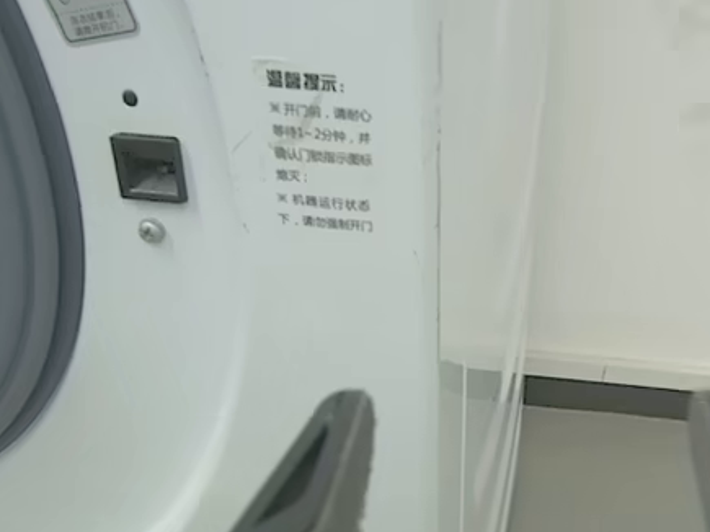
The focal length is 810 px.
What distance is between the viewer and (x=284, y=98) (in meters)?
0.24

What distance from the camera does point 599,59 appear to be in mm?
793

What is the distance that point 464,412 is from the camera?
0.35 metres

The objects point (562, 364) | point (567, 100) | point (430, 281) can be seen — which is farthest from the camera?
point (562, 364)

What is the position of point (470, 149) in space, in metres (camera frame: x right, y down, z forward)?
(0.042, -0.042, 0.294)

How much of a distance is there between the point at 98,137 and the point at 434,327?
0.414ft

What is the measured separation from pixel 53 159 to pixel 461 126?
138mm

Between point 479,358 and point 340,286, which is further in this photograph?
point 479,358

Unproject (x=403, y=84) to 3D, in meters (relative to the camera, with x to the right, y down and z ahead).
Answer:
(0.014, -0.050, 0.233)

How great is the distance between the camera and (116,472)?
35.8 cm

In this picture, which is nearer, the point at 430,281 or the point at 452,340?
the point at 430,281

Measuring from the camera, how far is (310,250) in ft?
0.86

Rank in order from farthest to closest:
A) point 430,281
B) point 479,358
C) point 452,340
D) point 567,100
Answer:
point 567,100
point 479,358
point 452,340
point 430,281

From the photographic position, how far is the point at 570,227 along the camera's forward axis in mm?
872

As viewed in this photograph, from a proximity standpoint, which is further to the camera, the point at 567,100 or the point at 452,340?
the point at 567,100

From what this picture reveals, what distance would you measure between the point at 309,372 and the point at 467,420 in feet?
0.32

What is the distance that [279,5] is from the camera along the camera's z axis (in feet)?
0.77

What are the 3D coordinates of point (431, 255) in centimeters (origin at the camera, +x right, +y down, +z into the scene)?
(2.4, -0.4, 25.5)

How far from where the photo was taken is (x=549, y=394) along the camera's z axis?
96.1 centimetres

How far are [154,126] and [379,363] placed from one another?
0.10m

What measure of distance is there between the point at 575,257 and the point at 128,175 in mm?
672

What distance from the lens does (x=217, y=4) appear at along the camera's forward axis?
23.9 cm

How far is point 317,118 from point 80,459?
202 mm
